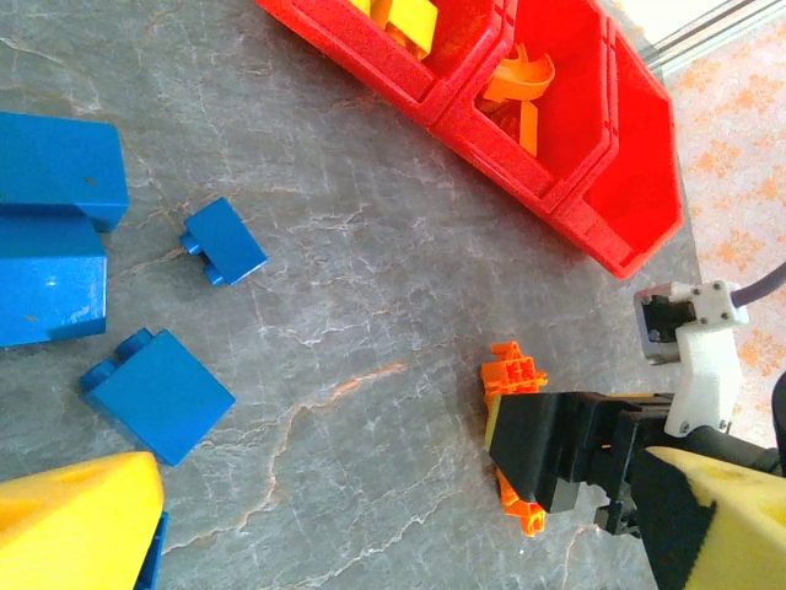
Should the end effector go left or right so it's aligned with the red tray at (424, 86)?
right
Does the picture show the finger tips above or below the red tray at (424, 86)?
below
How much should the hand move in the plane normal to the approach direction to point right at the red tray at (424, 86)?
right 0.7 in / up 2.3 in
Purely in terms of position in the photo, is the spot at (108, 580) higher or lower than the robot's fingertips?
lower
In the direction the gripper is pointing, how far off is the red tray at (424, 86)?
approx. 9.5 in
